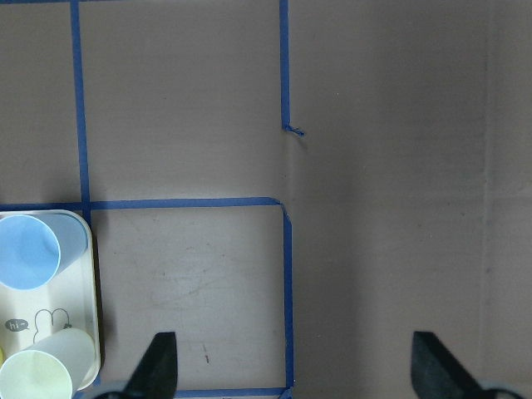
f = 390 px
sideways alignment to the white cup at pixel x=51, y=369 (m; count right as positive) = -0.283
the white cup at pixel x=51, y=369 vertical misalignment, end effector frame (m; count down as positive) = 0.186
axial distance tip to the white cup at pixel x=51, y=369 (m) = 0.294
